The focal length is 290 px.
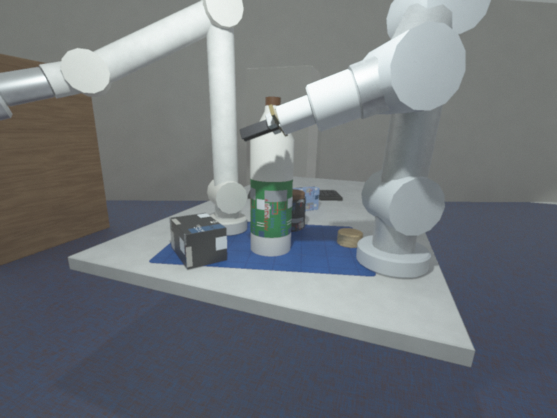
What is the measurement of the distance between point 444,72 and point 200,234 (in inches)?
17.57

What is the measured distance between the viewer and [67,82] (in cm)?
53.3

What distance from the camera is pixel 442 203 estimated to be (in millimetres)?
493

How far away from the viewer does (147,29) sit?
1.841 ft

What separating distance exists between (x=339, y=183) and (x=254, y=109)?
1.11 m

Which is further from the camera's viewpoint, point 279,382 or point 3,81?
point 279,382

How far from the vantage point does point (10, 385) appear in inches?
41.78

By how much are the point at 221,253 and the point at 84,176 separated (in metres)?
2.46

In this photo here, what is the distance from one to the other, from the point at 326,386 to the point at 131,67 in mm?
1189

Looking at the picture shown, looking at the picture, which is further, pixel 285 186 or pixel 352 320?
pixel 285 186

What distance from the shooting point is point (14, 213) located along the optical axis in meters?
1.99

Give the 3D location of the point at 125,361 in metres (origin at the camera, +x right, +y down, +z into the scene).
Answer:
(-0.630, 0.630, 1.180)

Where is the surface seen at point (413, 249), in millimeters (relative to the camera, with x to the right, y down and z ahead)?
(255, 77, 538)

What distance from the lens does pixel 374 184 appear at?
545 mm

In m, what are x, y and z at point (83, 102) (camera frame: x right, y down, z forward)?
(-1.608, -0.880, 2.356)

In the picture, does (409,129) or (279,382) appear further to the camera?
(279,382)

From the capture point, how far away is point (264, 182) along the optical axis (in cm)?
55.1

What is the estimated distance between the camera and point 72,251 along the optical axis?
7.182 feet

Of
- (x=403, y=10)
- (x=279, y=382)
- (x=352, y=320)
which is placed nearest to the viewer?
(x=352, y=320)

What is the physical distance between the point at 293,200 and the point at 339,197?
0.41 m

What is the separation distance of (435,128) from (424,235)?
1.131ft

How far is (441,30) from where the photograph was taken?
0.35 meters

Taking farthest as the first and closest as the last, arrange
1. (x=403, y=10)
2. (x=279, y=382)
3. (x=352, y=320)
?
(x=279, y=382) > (x=403, y=10) > (x=352, y=320)
